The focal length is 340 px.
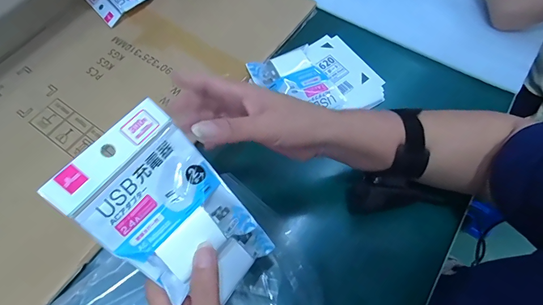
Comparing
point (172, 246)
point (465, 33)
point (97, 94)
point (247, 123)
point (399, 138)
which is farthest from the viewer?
point (465, 33)

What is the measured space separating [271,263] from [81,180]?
207 millimetres

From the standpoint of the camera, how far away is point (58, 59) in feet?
1.601

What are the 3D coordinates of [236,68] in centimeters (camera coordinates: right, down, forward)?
(-4.9, -11.8, 47.2)

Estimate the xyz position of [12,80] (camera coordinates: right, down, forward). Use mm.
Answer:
(-360, -100, 469)

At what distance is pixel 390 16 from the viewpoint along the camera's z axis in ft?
1.829

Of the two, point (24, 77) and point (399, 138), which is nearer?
point (399, 138)

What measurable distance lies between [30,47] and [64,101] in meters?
0.139

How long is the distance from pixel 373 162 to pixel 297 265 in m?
0.128

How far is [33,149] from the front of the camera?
0.415 meters

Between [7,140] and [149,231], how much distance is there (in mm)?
293

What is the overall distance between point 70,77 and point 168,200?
0.321 meters

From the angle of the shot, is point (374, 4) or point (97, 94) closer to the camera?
point (97, 94)

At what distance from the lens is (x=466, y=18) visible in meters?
0.520

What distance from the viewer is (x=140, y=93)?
45.8cm

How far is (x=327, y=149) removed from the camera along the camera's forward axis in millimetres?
310

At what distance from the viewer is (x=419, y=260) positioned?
357mm

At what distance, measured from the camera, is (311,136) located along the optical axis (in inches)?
11.59

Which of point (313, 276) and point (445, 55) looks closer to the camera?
point (313, 276)

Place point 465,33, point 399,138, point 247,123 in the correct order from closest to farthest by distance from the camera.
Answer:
point 247,123 → point 399,138 → point 465,33

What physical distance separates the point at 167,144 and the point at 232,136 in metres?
0.050

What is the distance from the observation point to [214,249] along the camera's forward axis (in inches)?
10.23

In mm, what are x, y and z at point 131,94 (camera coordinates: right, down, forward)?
(-190, -79, 458)
